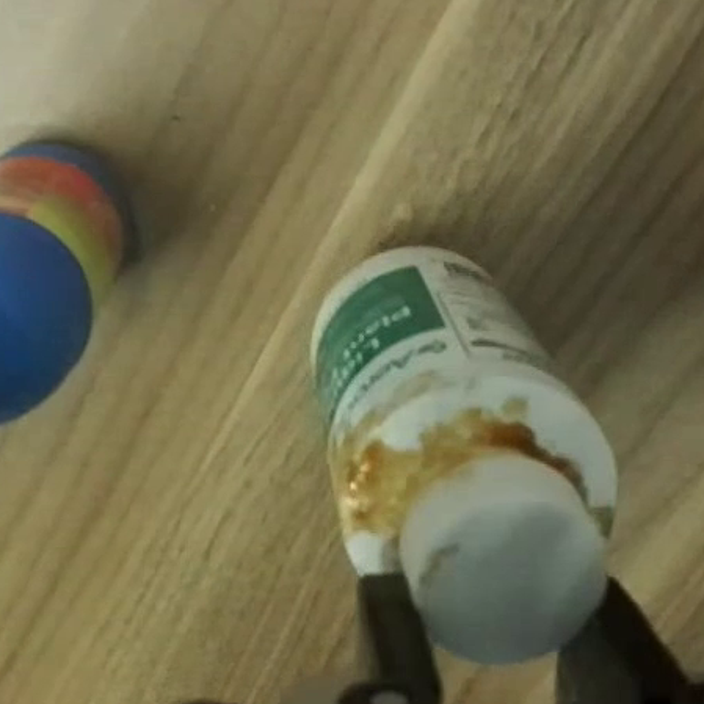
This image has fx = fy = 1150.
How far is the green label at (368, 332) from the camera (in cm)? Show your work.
Physical span ≈ 2.6 cm
Edge pixels: (317, 374), (427, 285)
Span in pixels = √((427 − 317)² + (374 − 285)²) = 141 px
Distance from the camera = focal length × physical span / span in pixels = 1150 × 2.6 / 141 = 21.2 cm
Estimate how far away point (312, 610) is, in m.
0.292
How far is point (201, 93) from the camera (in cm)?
22.9
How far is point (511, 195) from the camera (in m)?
0.237
